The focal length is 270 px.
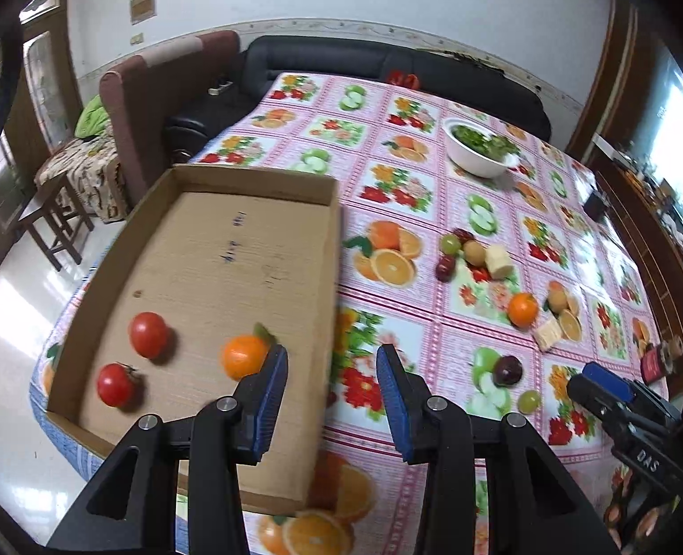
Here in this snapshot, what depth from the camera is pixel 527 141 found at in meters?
0.48

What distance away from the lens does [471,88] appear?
1.10 metres

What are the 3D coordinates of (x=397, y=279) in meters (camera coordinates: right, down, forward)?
(0.054, 0.002, 0.261)

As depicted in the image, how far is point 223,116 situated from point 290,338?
53.03 inches

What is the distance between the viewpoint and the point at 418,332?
0.23m

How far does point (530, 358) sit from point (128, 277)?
1.351ft

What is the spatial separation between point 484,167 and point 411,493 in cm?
43.0

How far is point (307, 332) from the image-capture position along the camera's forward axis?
21.2 cm

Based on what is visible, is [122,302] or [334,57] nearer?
[122,302]

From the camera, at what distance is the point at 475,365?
0.21 meters

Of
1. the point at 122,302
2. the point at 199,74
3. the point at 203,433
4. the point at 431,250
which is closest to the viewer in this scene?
the point at 203,433

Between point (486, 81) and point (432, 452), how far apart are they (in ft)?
5.58

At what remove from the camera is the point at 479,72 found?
1.06 metres

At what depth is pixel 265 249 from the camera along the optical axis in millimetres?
255

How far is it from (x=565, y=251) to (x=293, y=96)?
57.4 cm

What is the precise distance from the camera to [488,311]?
251 mm

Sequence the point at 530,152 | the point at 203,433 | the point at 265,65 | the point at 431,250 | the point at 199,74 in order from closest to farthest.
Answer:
the point at 203,433 < the point at 431,250 < the point at 530,152 < the point at 199,74 < the point at 265,65

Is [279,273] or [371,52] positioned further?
[371,52]

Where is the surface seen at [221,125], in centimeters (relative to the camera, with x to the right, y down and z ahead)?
(-56.0, -72.6, 106.9)

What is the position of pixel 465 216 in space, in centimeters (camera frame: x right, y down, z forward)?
(16.5, -8.1, 33.5)

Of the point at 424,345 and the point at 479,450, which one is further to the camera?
the point at 424,345

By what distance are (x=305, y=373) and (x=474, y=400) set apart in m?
0.14

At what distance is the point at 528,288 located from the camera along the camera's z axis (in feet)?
0.91
